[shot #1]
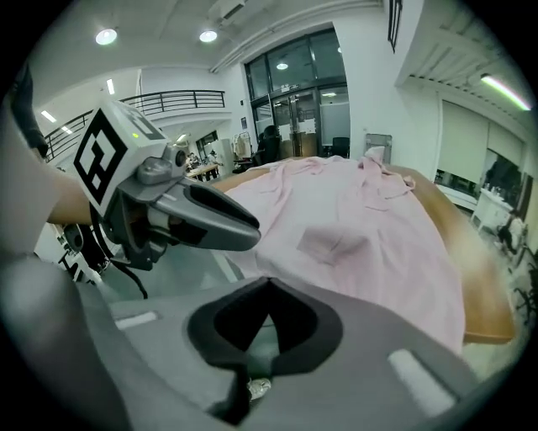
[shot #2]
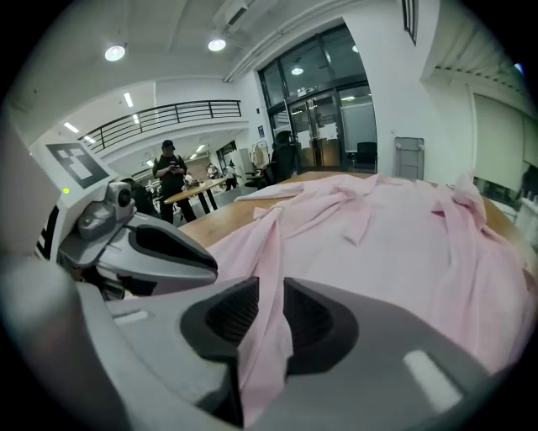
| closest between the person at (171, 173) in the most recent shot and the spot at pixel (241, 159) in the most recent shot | the person at (171, 173) in the most recent shot |
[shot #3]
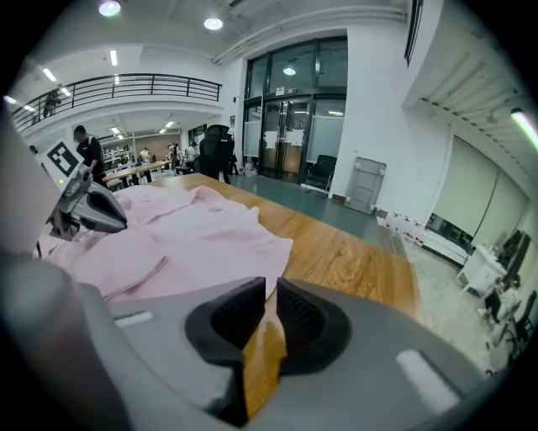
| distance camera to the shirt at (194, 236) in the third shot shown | 20 centimeters |
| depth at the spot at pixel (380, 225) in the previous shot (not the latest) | 19 centimeters |
